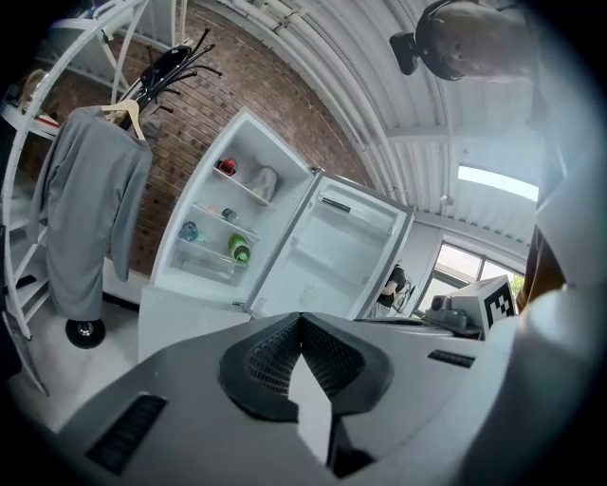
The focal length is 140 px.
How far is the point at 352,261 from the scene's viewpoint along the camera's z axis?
22.30 inches

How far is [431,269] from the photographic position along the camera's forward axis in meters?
2.19

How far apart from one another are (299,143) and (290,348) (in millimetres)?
1506

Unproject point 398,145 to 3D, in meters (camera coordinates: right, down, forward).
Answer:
(1.350, -1.339, 1.547)

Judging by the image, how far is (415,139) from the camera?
3.687ft

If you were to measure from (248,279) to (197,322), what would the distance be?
340mm

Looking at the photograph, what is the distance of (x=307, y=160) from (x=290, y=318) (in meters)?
1.50

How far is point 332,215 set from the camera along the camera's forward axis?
2.040 feet

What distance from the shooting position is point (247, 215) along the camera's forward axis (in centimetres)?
100.3

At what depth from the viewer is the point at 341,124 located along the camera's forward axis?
137.9cm

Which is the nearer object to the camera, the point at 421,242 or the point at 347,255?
the point at 347,255

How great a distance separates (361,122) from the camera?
1.23 metres

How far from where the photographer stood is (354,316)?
0.53 metres

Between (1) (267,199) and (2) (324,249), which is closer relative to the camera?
(2) (324,249)

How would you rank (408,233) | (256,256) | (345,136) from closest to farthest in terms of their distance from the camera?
(408,233) < (256,256) < (345,136)

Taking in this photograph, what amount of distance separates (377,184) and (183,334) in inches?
108.71

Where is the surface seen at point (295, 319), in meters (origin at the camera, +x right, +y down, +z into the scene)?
(-0.004, 0.057, 0.098)

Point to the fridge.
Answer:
[228, 228]
